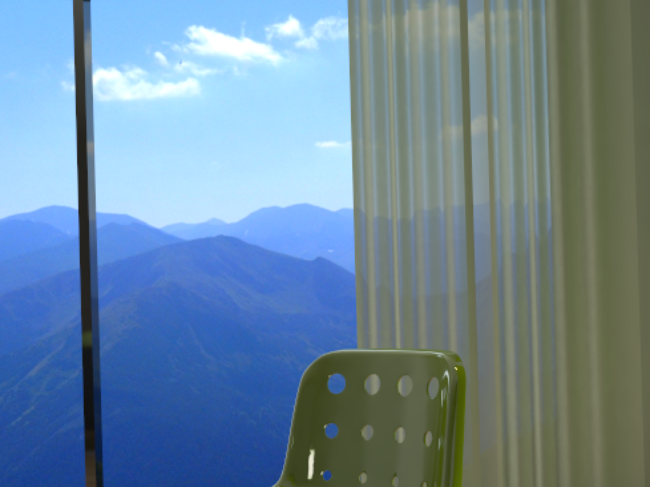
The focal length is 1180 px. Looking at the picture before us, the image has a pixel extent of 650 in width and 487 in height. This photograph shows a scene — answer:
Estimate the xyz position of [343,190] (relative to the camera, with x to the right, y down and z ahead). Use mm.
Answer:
(165, -475, 10777)

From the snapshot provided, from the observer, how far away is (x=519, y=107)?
173 inches

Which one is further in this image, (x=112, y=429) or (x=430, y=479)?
(x=112, y=429)

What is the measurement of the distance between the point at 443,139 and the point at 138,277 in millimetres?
6753

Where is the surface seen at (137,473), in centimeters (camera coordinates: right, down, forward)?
(-172, 211, 1068)

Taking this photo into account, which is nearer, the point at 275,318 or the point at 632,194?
the point at 632,194

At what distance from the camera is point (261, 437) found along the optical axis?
422 inches

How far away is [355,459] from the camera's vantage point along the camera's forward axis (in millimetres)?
2585

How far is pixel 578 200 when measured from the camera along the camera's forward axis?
14.3 ft

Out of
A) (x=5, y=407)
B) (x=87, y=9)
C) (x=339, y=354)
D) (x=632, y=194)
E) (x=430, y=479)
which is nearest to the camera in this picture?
(x=430, y=479)

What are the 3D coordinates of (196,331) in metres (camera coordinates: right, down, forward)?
(-1.19, 0.81, 10.77)

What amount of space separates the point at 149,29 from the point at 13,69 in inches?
50.8

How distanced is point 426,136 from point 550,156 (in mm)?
461

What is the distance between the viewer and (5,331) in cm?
1051

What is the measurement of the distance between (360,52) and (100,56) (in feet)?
22.4

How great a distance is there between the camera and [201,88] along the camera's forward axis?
35.7ft

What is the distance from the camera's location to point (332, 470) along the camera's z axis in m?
2.61

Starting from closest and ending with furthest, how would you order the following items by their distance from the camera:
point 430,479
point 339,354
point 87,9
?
point 430,479, point 339,354, point 87,9

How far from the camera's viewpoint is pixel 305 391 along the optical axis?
8.75 feet

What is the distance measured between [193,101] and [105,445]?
325 centimetres

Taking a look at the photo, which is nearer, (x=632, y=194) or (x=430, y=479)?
(x=430, y=479)

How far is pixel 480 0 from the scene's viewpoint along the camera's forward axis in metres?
4.39

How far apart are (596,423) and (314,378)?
194 cm
